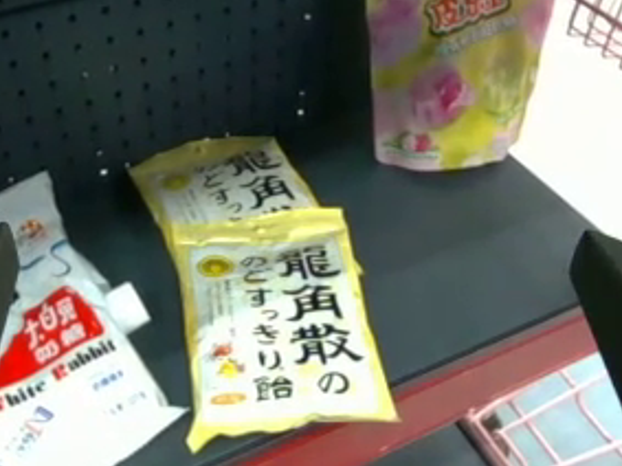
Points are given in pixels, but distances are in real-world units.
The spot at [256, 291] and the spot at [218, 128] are 0.21 m apart.
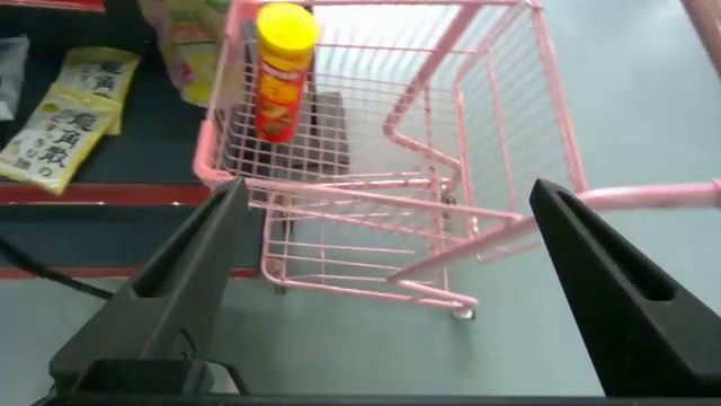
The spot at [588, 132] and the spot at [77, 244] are 1.85 m apart.
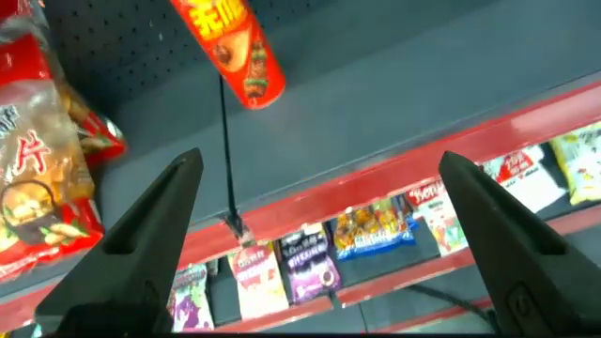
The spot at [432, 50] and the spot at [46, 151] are 0.47 m apart.
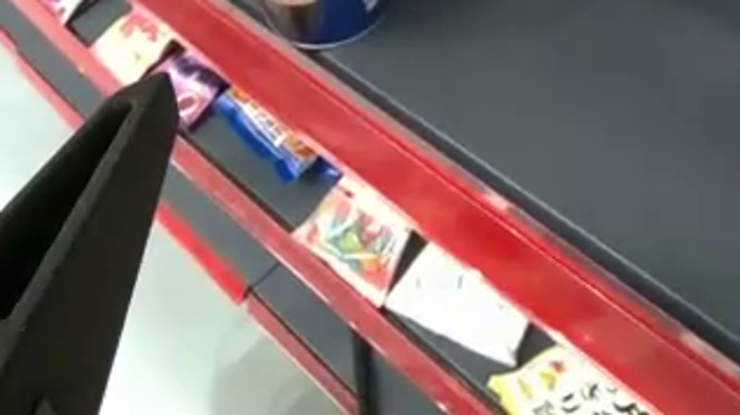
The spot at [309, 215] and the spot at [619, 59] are 0.53 m apart.
